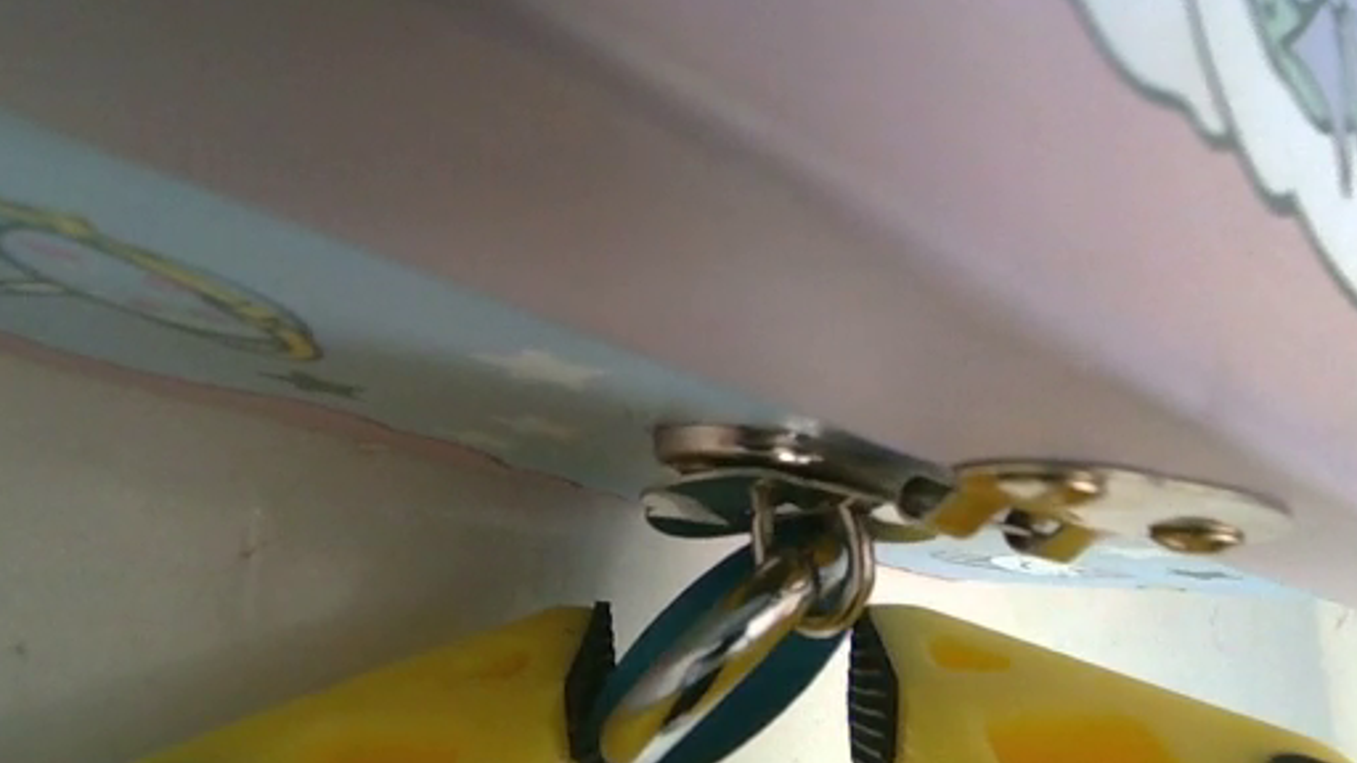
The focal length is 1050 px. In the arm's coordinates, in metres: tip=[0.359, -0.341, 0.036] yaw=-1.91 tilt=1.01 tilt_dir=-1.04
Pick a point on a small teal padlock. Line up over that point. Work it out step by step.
Small teal padlock: pixel (693, 698)
Going straight down, the gripper lands at: (731, 656)
Offset right in the image ~ -0.018 m
Offset up in the image ~ 0.000 m
Image right, in the arm's axes = (cos(yaw), sin(yaw)) = (cos(-1.91), sin(-1.91)) = (-0.333, -0.943)
Image up, in the arm's axes = (-sin(yaw), cos(yaw)) = (0.943, -0.333)
Move = offset right * image right + offset up * image up = -0.018 * (-0.333, -0.943) + 0.000 * (0.943, -0.333) = (0.006, 0.017) m
Goal = tip + move = (0.359, -0.341) + (0.006, 0.017) = (0.365, -0.324) m
Distance to move = sqrt(0.006**2 + 0.017**2) = 0.018 m
Lined up before the move (within 0.02 m)? 0.018 < 0.02, so yes
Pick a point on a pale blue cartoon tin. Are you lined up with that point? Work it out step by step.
Pale blue cartoon tin: pixel (926, 33)
Going straight down, the gripper lands at: (731, 656)
Offset right in the image ~ -0.041 m (measured parallel to the ground, though from here the point appears right of the landing spot)
Offset up in the image ~ 0.028 m
Image right, in the arm's axes = (cos(yaw), sin(yaw)) = (cos(-1.91), sin(-1.91)) = (-0.333, -0.943)
Image up, in the arm's axes = (-sin(yaw), cos(yaw)) = (0.943, -0.333)
Move = offset right * image right + offset up * image up = -0.041 * (-0.333, -0.943) + 0.028 * (0.943, -0.333) = (0.040, 0.029) m
Goal = tip + move = (0.359, -0.341) + (0.040, 0.029) = (0.399, -0.312) m
Distance to move = sqrt(0.040**2 + 0.029**2) = 0.049 m
Lined up (within 0.02 m)? 0.049 >= 0.02, so no
